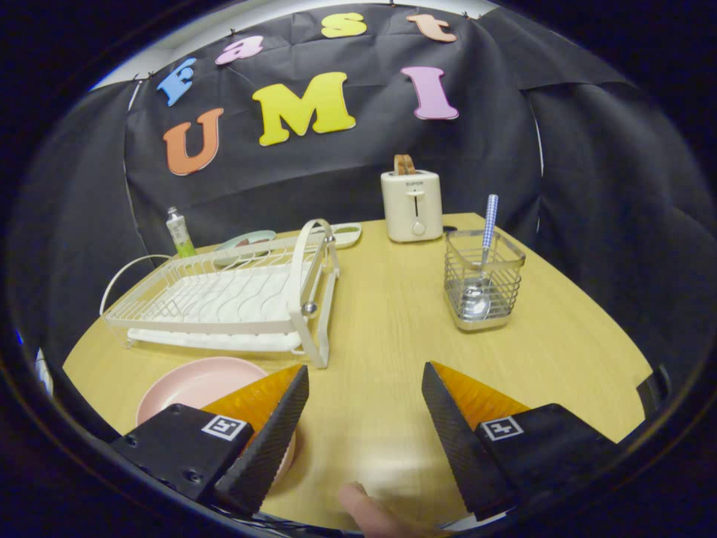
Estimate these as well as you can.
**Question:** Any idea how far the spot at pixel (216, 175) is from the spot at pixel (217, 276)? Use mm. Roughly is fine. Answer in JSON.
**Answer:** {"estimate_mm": 543}

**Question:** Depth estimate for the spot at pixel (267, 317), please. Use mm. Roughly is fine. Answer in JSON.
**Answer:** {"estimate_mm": 330}

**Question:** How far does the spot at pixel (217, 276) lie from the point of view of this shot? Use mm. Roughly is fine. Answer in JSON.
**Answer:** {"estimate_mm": 473}

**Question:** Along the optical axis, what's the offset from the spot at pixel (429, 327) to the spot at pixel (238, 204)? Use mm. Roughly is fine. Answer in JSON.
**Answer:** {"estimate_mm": 509}

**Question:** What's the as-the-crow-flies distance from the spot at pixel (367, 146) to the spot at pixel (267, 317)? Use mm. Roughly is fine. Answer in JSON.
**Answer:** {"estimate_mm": 677}

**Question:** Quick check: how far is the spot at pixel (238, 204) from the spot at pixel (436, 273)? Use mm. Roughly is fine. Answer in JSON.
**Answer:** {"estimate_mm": 748}

